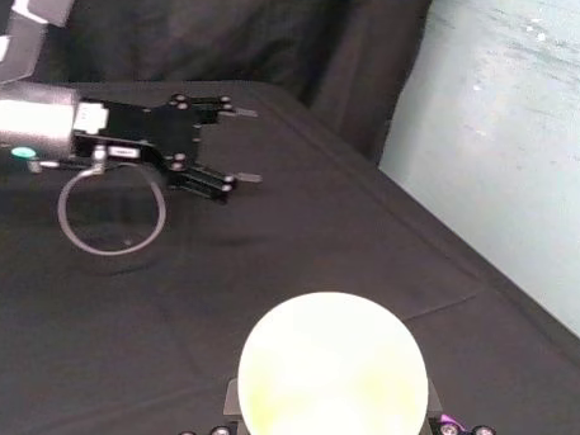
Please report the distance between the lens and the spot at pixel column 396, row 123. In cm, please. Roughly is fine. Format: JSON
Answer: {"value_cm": 106}
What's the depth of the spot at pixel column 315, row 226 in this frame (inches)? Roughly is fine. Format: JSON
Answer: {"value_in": 22}
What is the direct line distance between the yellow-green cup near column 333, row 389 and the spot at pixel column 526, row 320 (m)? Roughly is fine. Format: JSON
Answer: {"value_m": 0.36}
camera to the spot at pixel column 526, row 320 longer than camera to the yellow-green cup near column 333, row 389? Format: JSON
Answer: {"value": true}
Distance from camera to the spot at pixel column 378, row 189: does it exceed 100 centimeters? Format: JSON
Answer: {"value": false}
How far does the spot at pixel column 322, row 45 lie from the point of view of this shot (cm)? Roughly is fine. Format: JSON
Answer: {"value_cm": 89}
